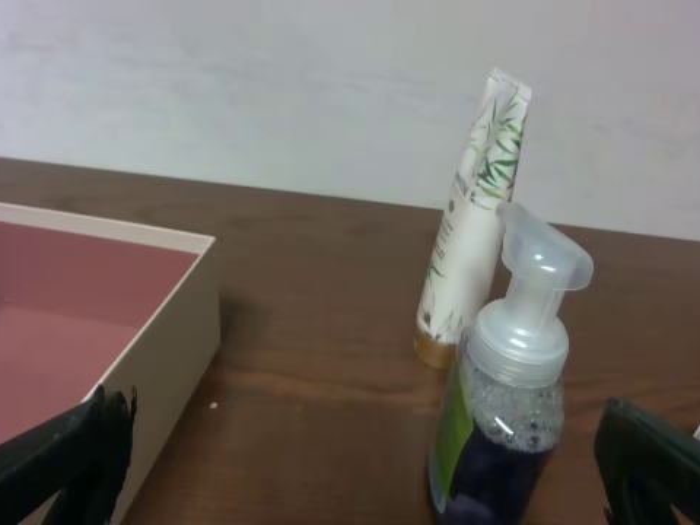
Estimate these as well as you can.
Estimate, in the real 3D scene, the distance from the spot at pixel column 691, row 137 to the lotion tube near column 476, row 219.
1: 202 millimeters
2: 427 millimeters
2: 427 millimeters
More than 200 millimeters between the camera and the spot at pixel column 305, row 114?
1: Yes
2: No
1: Yes
Checking: how far is the pump bottle near column 511, row 394 from my camera right now?
1: 189 millimeters
2: 41 millimeters
3: 88 millimeters
4: 408 millimeters
1: 189 millimeters
Please compute the straight-line distance between the spot at pixel column 318, row 356 and the pump bottle near column 511, row 394.
1: 47 millimeters
2: 191 millimeters
3: 24 millimeters
4: 95 millimeters
2: 191 millimeters
How much distance separates the camera from the spot at pixel column 321, row 153?
1: 186 millimeters
2: 329 millimeters
3: 581 millimeters
4: 1026 millimeters
3: 581 millimeters
